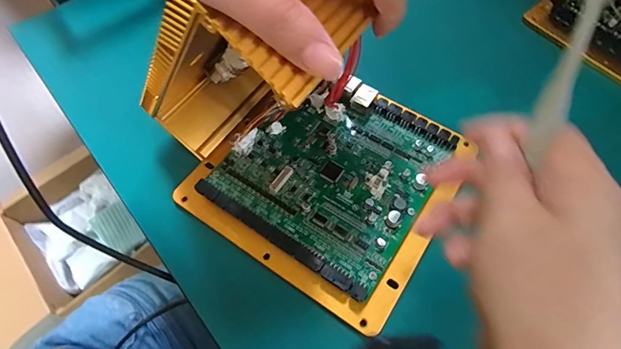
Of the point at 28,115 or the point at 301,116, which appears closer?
the point at 301,116

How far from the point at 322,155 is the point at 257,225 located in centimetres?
7.9

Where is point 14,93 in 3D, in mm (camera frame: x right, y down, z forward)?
(-1089, -299, 1368)

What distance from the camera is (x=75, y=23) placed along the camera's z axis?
1.278 feet

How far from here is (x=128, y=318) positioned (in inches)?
15.53

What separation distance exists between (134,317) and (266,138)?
0.843ft

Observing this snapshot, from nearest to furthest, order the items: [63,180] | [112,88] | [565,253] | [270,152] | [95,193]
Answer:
[565,253] < [270,152] < [112,88] < [95,193] < [63,180]

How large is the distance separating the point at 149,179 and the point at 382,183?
191 millimetres

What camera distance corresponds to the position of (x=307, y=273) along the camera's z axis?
10.14 inches

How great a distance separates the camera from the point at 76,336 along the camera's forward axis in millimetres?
388

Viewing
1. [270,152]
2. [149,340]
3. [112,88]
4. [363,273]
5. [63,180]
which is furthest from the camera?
[63,180]

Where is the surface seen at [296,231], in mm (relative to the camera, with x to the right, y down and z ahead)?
(-10, 42, 267)

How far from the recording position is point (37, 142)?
1401 millimetres

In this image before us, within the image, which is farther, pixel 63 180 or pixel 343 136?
pixel 63 180

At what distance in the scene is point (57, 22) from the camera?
383 millimetres

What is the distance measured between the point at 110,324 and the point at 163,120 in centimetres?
24.9

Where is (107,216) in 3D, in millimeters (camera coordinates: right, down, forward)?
(-388, 80, 703)

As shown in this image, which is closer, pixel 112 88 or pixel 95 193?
pixel 112 88

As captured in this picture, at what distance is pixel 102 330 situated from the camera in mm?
390

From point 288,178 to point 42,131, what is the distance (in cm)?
151.4

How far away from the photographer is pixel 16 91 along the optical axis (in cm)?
137.2

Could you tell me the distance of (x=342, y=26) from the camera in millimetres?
165

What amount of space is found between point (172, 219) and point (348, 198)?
14.1 centimetres
